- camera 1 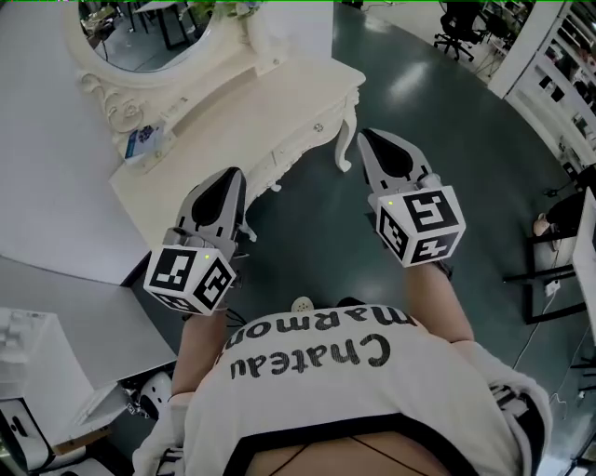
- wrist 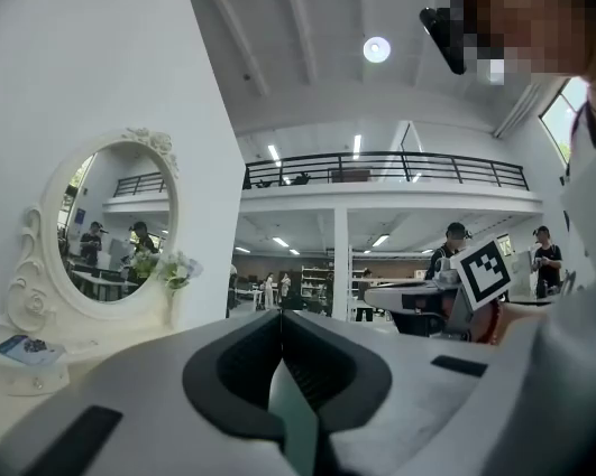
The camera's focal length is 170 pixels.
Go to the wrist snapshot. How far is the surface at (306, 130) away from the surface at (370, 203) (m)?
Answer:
About 2.96 meters.
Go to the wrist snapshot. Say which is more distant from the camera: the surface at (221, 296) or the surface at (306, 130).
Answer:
The surface at (306, 130).
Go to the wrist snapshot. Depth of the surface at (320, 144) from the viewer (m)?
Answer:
About 4.66 meters.
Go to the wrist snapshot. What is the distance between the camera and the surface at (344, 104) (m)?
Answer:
About 3.46 meters.
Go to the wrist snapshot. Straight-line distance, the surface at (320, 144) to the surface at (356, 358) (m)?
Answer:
About 5.44 meters.
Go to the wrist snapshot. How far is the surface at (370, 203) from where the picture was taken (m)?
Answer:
About 2.87 meters.
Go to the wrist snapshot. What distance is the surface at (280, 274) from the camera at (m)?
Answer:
About 5.75 meters.
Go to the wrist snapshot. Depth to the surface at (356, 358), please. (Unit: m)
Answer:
About 0.06 meters.
